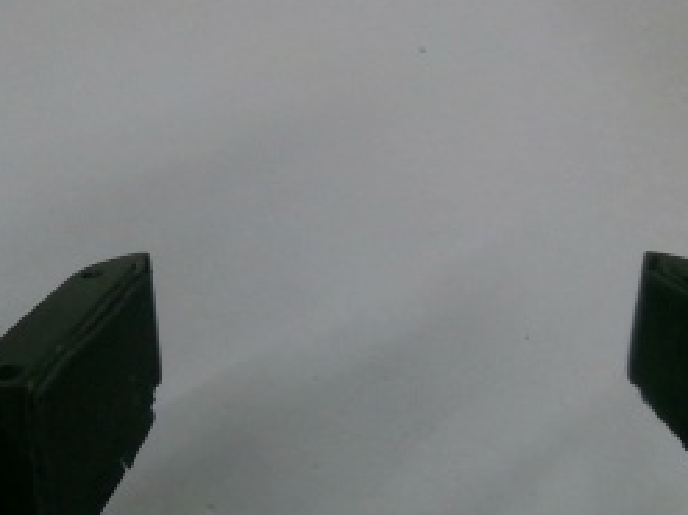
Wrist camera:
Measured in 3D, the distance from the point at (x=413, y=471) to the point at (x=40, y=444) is 8.1 centimeters.
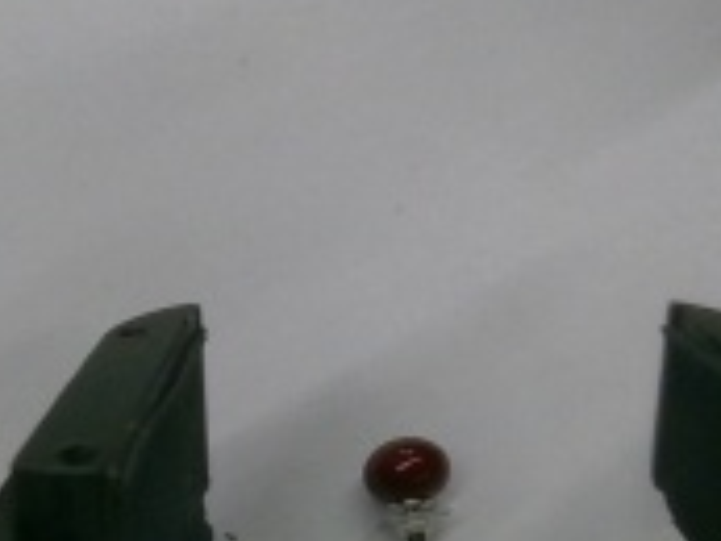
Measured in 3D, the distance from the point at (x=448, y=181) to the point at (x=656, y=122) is 4.0 centimeters.
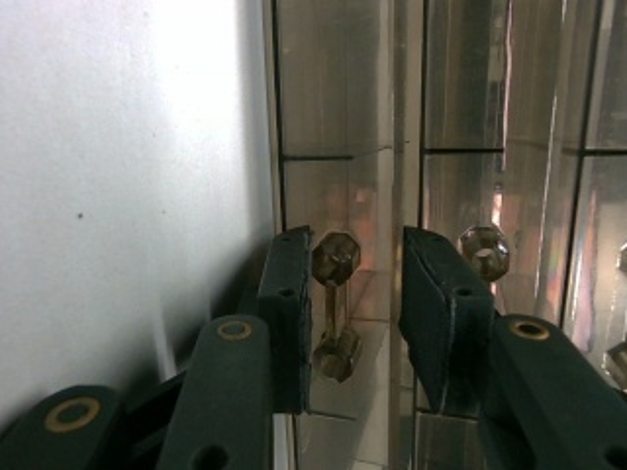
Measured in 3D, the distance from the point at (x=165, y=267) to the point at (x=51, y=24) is 3.7 centimeters.
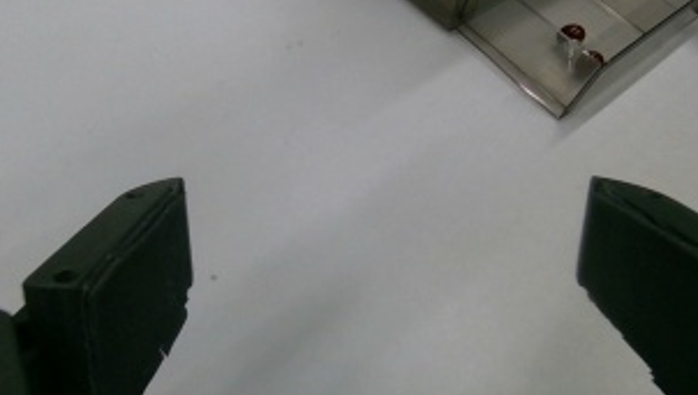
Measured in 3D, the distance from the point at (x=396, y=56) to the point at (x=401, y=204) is 7.4 centimeters.
